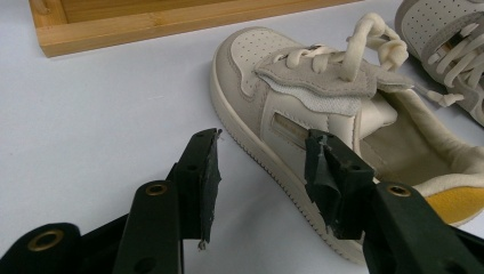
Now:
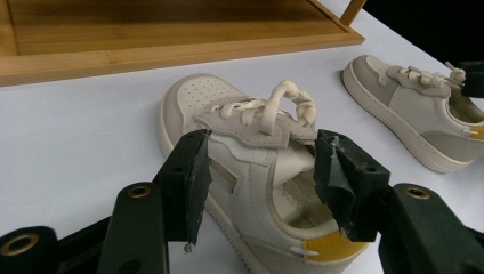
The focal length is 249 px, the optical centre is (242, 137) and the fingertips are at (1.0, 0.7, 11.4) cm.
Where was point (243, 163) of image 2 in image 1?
[320, 114]
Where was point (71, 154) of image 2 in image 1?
[126, 120]
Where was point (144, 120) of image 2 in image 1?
[195, 82]
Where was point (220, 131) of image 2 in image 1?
[289, 82]
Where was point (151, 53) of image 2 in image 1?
[196, 12]
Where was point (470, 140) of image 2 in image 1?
out of view
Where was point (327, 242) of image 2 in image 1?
[437, 202]
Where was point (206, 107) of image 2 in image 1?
[265, 60]
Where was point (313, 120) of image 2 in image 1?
[403, 61]
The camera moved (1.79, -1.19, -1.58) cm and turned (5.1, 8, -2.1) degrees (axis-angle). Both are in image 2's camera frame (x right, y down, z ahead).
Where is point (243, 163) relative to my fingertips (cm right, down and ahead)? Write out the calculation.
Match in image 1: (320, 114)
Lens distortion: small
With the camera's turn undone = (320, 114) rotated by (-5.1, -8, 2.1) degrees = (283, 139)
Disparity in x = 283 − 243 = 40 px
Pixels from centre = 283 − 242 = 41 px
Depth = (focal length × move right − pixels from centre × move ahead) ÷ disparity = (249 × 1.79 − 41 × (-1.58)) ÷ 40 = (445.71 − (-64.78)) ÷ 40 = 510.49 ÷ 40 = 12.8 cm
Right of the camera = (x − centre x) × depth ÷ focal length = (243 − 242) × 12.8 ÷ 249 = 0.1 cm
Down from the camera = (y − centre y) × depth ÷ focal length = (163 − 137) × 12.8 ÷ 249 = 1.3 cm
From the fingertips = (right, down, depth) − fingertips = (0.1, 1.3, 12.8) − (1.0, 0.7, 11.4) = (-0.9, 0.6, 1.4) cm
Between the fingers? maybe
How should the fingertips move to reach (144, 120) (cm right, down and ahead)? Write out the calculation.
Match in image 1: (195, 82)
Lens distortion: small
With the camera's turn undone = (195, 82) rotated by (-5.1, -8, 2.1) degrees = (161, 101)
Disparity in y = 101 − 120 = -19 px
Pixels from centre = 101 − 137 = -36 px
Depth = (focal length × move down − pixels from centre × move ahead) ÷ disparity = (249 × (-1.19) − (-36) × (-1.58)) ÷ (-19) = (-296.31 − 56.88) ÷ (-19) = -353.19 ÷ (-19) = 18.6 cm
Right of the camera = (x − centre x) × depth ÷ focal length = (144 − 242) × 18.6 ÷ 249 = -7.3 cm
Down from the camera = (y − centre y) × depth ÷ focal length = (120 − 137) × 18.6 ÷ 249 = -1.3 cm
From the fingertips = (right, down, depth) − fingertips = (-7.3, -1.3, 18.6) − (1.0, 0.7, 11.4) = (-8.3, -2.0, 7.2) cm
Between the fingers? no
